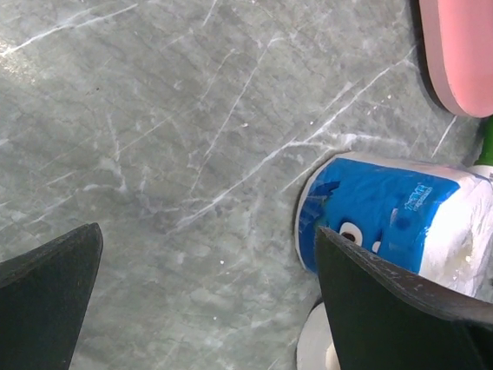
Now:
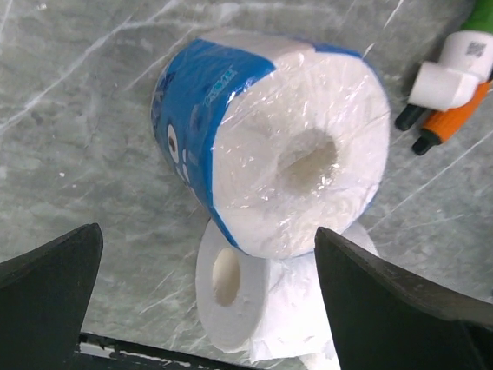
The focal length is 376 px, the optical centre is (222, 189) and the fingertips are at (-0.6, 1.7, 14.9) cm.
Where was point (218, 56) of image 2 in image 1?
[391, 174]
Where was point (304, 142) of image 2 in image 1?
[462, 238]
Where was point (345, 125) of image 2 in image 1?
[478, 229]
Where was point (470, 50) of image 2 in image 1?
[492, 179]
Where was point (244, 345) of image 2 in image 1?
out of view
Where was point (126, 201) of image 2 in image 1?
[259, 289]
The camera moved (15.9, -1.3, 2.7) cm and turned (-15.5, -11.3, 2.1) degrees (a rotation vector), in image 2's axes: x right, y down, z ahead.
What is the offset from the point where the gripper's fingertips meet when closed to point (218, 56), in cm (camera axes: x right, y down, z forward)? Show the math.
Match in image 1: (391, 174)
Lens distortion: small
Without the rotation = (391, 174) rotated by (15.5, 11.3, -2.1) degrees = (501, 50)
Parallax in x = 501 - 218 = 283 px
Pixels from centre = 501 - 222 = 279 px
Depth = (focal length * move right - pixels from centre * move ahead) / parallax = (376 * 15.9 - 279 * 2.7) / 283 = (5978.4 - 753.3) / 283 = 5225.1 / 283 = 18.5 cm
Right of the camera = (x - centre x) * depth / focal length = (218 - 222) * 18.5 / 376 = -0.2 cm
Down from the camera = (y - centre y) * depth / focal length = (56 - 189) * 18.5 / 376 = -6.5 cm
From the fingertips = (right, down, depth) - fingertips = (-0.2, -6.5, 18.5) - (-0.6, 1.7, 14.9) = (0.4, -8.2, 3.6) cm
Is that point where the fingertips would close? no
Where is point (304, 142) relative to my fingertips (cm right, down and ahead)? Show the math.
Match in image 1: (462, 238)
Lens distortion: small
Without the rotation = (462, 238) rotated by (15.5, 11.3, -2.1) degrees = (585, 123)
Parallax in x = 585 - 304 = 281 px
Pixels from centre = 585 - 222 = 363 px
Depth = (focal length * move right - pixels from centre * move ahead) / parallax = (376 * 15.9 - 363 * 2.7) / 281 = (5978.4 - 980.1) / 281 = 4998.3 / 281 = 17.8 cm
Right of the camera = (x - centre x) * depth / focal length = (304 - 222) * 17.8 / 376 = 3.9 cm
Down from the camera = (y - centre y) * depth / focal length = (142 - 189) * 17.8 / 376 = -2.2 cm
From the fingertips = (right, down, depth) - fingertips = (3.9, -2.2, 17.8) - (-0.6, 1.7, 14.9) = (4.5, -3.9, 2.9) cm
Is that point where the fingertips would close? no
